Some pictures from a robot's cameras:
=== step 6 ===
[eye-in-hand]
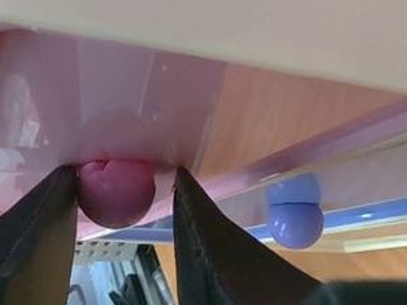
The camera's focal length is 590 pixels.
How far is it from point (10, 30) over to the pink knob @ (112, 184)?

2.6 inches

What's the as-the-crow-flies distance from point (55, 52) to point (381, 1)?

1.9 inches

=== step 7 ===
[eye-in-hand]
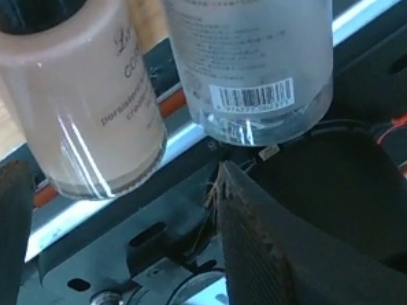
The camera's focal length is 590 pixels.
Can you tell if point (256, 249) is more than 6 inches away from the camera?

no

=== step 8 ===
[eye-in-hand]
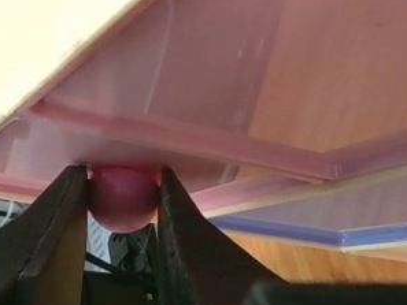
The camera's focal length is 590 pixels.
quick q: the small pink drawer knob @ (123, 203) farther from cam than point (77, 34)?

yes

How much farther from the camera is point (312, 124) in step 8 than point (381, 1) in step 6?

1.2 inches

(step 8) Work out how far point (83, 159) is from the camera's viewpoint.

5.2 inches

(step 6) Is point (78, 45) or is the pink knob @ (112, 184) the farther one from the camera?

the pink knob @ (112, 184)

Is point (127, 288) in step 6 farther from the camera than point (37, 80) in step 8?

yes

